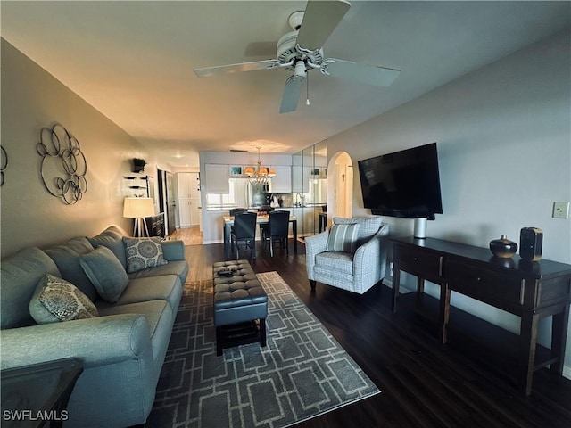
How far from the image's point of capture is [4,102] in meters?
1.65

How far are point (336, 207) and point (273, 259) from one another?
1962 millimetres

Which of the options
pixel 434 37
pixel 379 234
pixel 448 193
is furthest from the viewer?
pixel 379 234

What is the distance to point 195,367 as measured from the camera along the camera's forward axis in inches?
70.0

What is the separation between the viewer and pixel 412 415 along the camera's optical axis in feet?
4.55

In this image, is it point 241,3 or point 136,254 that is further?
point 136,254

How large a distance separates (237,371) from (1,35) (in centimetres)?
286

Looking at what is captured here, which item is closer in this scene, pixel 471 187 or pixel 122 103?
pixel 471 187

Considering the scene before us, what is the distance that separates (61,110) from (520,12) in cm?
373

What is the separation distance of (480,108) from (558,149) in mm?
723

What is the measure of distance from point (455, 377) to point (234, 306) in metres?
1.67

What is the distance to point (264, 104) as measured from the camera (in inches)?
114

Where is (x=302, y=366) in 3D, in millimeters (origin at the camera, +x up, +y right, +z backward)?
(-1153, 132, -1781)

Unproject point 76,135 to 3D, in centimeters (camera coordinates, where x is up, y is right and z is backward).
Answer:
(85, -227, -255)

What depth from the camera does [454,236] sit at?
2469 mm

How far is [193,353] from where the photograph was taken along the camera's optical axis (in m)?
1.94

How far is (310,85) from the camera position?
2.37m

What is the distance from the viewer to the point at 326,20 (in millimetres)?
1119

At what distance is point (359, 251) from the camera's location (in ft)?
8.68

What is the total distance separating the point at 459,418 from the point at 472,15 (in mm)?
2424

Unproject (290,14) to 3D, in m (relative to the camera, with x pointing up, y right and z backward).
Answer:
(1.20, 0.03, -1.42)

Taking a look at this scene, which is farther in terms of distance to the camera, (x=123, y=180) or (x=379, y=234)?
(x=123, y=180)

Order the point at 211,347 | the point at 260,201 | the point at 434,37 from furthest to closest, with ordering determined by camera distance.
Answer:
the point at 260,201, the point at 211,347, the point at 434,37
